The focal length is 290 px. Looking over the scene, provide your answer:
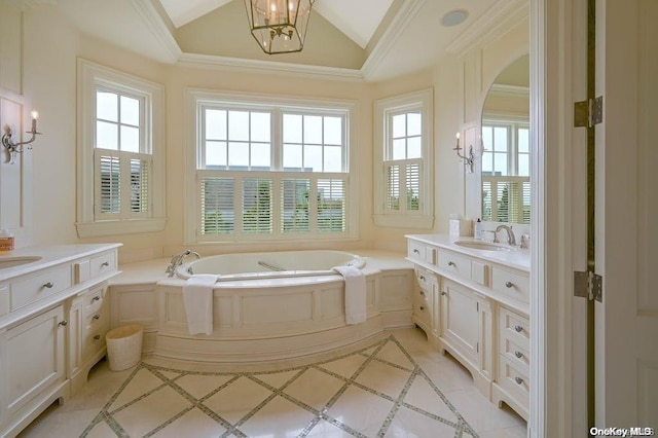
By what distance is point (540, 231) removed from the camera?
1.06 m

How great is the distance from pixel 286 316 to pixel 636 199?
80.9 inches

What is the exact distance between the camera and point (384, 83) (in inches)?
144

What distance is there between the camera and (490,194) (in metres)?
2.47

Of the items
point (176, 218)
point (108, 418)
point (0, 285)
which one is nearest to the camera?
point (0, 285)

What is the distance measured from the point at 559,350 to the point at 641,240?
441 mm

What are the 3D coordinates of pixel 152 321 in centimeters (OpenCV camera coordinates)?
(-142, 82, 234)

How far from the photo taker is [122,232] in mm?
2928

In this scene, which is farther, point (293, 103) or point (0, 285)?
point (293, 103)

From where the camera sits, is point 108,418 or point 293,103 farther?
point 293,103

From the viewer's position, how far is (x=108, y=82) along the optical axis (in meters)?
2.82

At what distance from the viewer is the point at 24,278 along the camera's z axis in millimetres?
1447

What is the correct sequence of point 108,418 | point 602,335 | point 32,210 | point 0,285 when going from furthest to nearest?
point 32,210 > point 108,418 > point 0,285 > point 602,335

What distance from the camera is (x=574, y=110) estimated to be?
99 cm

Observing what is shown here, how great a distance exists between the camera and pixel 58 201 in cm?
241

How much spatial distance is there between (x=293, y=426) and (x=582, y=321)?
1453 millimetres

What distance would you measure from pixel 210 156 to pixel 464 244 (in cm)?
285

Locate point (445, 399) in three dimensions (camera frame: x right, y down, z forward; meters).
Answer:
(0.72, 1.12, 1.80)

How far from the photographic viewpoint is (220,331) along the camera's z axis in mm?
2205

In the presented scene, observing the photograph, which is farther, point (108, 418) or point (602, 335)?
point (108, 418)

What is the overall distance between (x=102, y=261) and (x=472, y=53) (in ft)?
11.5

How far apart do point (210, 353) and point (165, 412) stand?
1.71 feet

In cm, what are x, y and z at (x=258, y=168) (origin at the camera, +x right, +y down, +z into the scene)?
(-85, -62, 351)
